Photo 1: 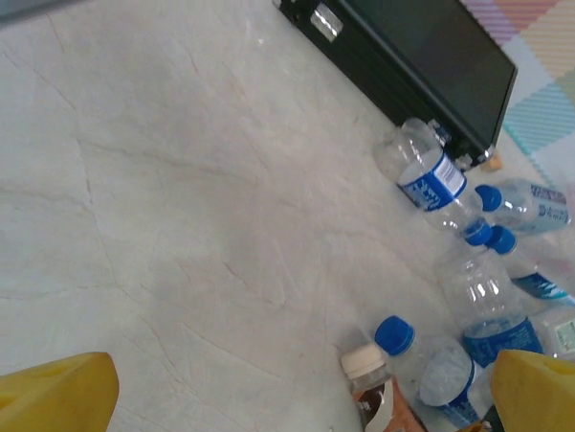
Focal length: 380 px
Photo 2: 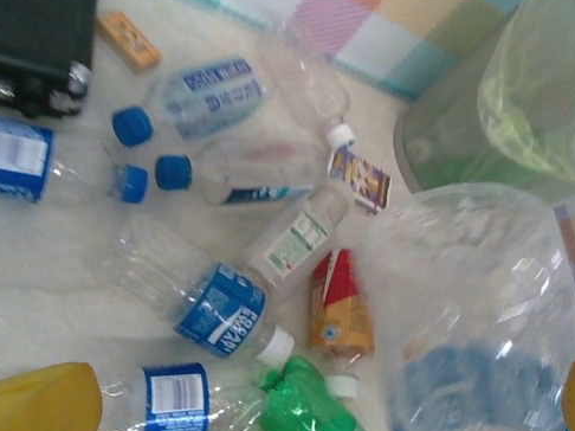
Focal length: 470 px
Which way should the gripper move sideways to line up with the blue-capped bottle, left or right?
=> left
